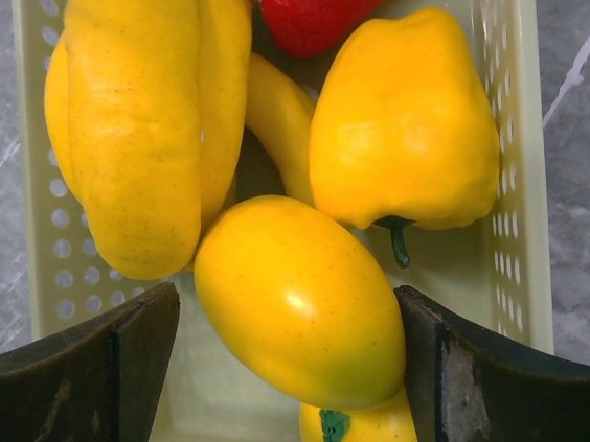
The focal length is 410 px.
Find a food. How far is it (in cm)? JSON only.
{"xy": [287, 281], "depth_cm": 12.0}
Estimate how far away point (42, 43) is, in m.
0.19
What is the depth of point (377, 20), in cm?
16.8
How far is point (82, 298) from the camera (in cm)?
20.8
